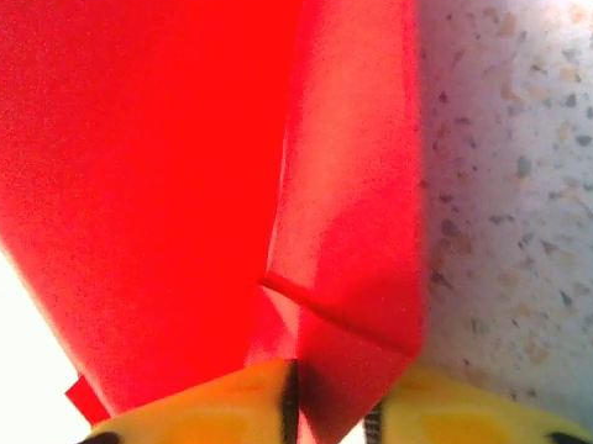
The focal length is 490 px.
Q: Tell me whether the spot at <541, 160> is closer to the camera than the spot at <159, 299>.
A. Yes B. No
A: A
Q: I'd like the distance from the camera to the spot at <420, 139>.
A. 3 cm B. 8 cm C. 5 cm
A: B
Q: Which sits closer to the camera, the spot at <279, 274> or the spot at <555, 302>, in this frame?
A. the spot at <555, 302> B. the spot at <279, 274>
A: A
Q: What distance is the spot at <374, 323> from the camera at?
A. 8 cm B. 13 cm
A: A
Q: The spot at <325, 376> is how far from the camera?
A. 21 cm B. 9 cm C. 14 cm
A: B
